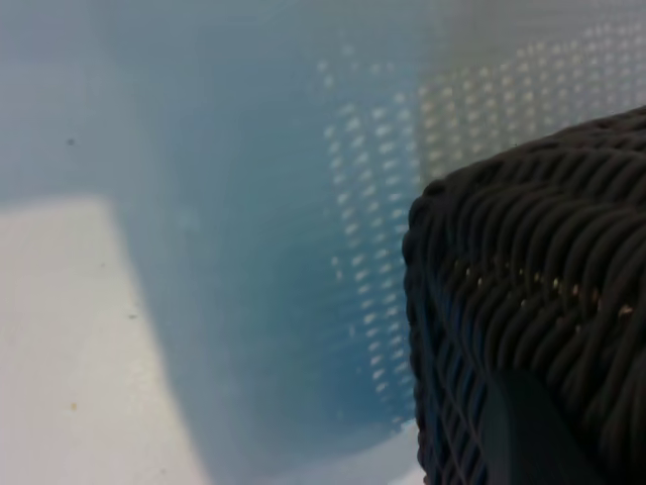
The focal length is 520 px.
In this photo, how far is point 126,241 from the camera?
164mm

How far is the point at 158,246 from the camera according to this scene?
168mm

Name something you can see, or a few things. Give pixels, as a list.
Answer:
- weave [535,294]

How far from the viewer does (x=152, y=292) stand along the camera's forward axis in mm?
172

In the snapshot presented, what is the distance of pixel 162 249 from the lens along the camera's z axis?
0.553 feet

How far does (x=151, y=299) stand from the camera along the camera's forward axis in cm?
17.2
